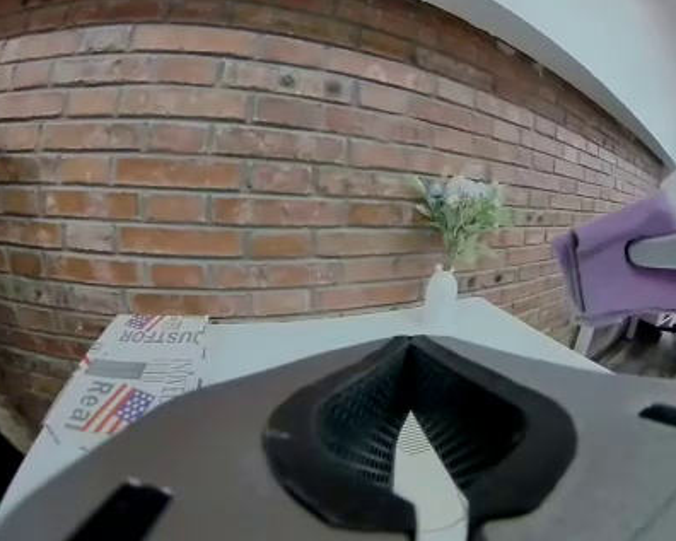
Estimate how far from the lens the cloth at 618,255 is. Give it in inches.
5.8 inches

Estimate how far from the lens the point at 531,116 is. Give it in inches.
20.1 inches

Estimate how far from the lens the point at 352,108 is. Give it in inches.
16.9 inches

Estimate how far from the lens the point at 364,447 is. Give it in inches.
3.3 inches

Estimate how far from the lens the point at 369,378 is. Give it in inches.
3.4 inches

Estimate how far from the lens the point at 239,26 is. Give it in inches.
13.2 inches

